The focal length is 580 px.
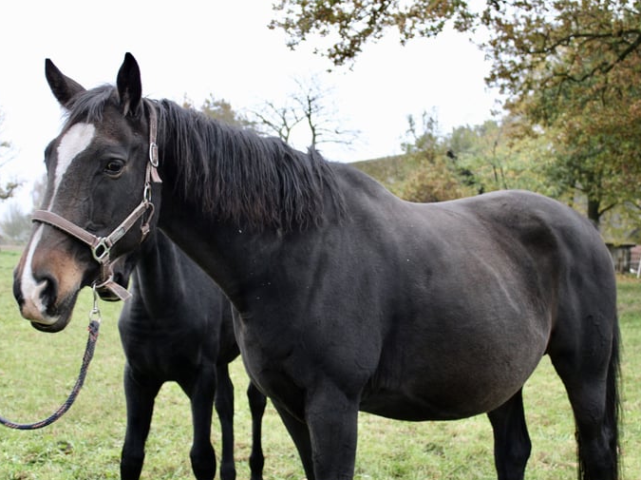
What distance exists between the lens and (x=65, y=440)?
396cm

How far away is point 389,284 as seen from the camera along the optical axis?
205 cm

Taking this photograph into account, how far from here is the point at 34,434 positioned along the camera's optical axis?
400 centimetres

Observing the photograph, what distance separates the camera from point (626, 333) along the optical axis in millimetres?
7489

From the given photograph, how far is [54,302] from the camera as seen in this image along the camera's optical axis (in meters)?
1.55

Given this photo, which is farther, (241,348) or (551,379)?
(551,379)

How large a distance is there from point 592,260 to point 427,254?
1.01 meters

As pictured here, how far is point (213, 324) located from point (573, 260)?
1.82 meters

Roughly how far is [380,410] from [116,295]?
105cm

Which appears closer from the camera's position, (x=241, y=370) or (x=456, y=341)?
(x=456, y=341)

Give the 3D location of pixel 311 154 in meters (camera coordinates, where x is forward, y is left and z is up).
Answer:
(2.10, 0.03, 0.31)

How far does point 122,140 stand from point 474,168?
366 inches

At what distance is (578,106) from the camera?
30.1 ft

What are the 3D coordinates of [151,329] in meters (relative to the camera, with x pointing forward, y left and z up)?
(2.83, 0.84, -0.44)

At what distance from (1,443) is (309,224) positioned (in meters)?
2.97

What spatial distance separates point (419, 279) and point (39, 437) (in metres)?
3.18

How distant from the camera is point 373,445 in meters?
4.14

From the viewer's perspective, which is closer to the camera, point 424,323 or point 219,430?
point 424,323

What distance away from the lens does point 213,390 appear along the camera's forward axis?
295 cm

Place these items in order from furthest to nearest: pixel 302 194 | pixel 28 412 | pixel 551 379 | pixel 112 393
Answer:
pixel 551 379, pixel 112 393, pixel 28 412, pixel 302 194

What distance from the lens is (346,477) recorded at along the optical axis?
188 centimetres

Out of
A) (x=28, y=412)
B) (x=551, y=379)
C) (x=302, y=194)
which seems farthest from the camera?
(x=551, y=379)

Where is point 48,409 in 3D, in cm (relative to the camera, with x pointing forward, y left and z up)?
(433, 207, -129)
